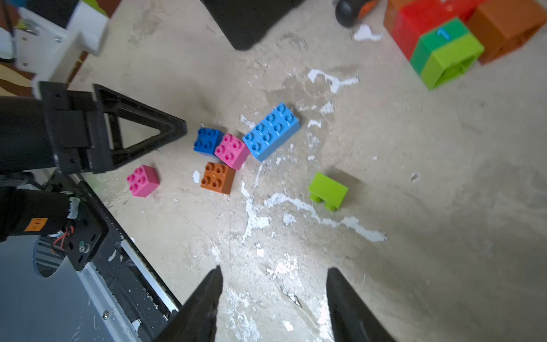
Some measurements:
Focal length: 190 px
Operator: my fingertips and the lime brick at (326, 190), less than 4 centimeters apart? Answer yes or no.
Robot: No
